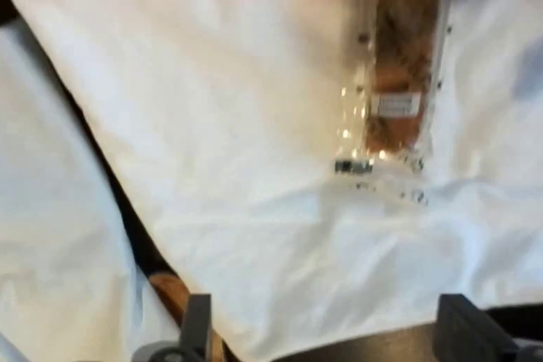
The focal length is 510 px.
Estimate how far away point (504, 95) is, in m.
0.221
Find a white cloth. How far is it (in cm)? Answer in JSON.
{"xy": [532, 220], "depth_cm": 26.3}
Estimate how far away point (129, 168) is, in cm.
28.6
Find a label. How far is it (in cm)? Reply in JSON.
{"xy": [395, 105], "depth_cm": 23.0}
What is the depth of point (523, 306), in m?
0.312
